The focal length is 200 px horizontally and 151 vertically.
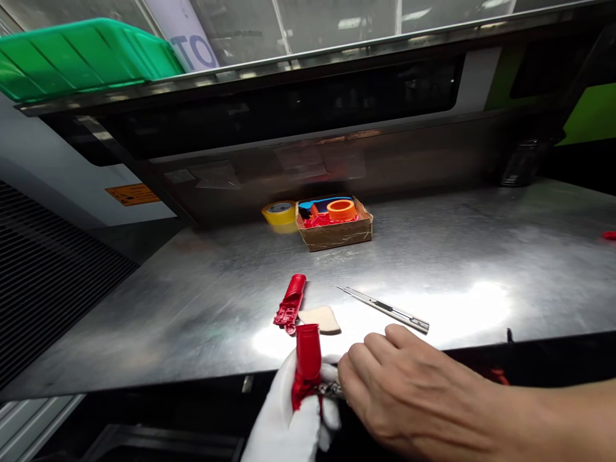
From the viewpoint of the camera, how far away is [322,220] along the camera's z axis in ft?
1.84

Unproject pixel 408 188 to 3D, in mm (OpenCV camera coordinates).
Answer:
(321, -180, 617)

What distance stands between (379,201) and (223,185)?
0.48 metres

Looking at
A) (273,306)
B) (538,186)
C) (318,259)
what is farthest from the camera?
(538,186)

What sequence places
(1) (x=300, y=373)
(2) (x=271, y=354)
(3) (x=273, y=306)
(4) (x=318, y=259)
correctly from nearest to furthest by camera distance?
(1) (x=300, y=373) → (2) (x=271, y=354) → (3) (x=273, y=306) → (4) (x=318, y=259)

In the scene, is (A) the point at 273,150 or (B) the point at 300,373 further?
(A) the point at 273,150

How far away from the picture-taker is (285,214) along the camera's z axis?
1.986 ft

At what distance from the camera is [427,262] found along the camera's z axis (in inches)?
14.07

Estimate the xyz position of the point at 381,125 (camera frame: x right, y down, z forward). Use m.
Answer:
(0.190, -0.363, 0.511)

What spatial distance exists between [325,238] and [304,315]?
0.20 m

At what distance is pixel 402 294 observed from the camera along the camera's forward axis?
0.31 meters

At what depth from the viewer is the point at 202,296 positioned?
0.43 meters

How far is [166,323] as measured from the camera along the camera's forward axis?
0.39 metres

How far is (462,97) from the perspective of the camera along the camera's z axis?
453mm

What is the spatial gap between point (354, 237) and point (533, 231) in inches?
14.42

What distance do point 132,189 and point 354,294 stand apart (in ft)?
2.57

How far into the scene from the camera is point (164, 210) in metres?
0.74

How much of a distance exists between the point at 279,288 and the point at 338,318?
0.447 feet

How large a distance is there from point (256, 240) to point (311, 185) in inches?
10.86

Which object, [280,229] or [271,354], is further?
[280,229]

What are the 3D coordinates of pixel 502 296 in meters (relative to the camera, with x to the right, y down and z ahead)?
(0.286, 0.129, 0.264)

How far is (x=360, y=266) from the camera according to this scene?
38.9 cm

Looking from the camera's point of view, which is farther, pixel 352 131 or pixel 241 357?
pixel 352 131
